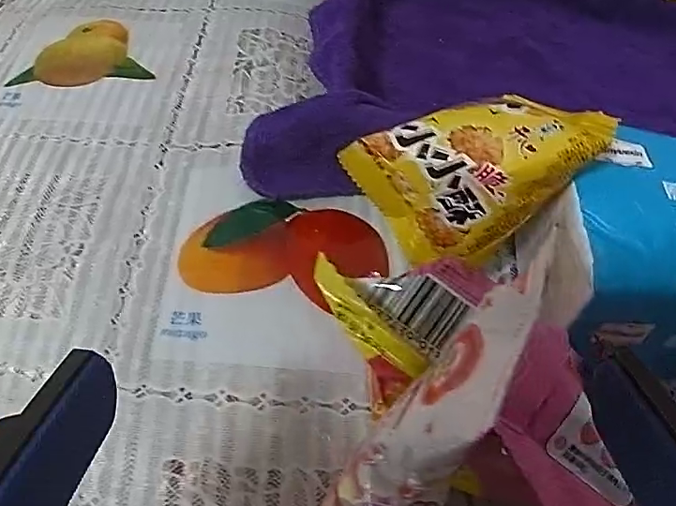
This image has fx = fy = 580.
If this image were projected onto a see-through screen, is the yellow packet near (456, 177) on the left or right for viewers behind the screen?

left

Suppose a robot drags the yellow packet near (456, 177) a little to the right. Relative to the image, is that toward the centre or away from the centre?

away from the centre

